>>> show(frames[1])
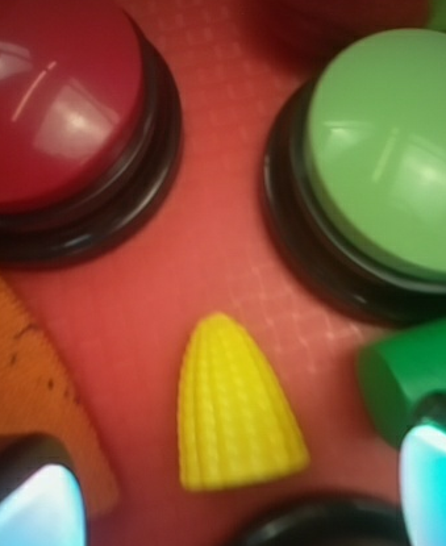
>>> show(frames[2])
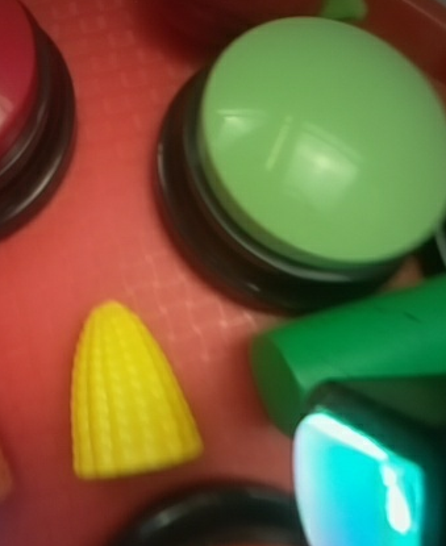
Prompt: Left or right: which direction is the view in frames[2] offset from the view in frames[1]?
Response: right

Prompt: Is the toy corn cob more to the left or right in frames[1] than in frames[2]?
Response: right

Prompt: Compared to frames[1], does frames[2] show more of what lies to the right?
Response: yes

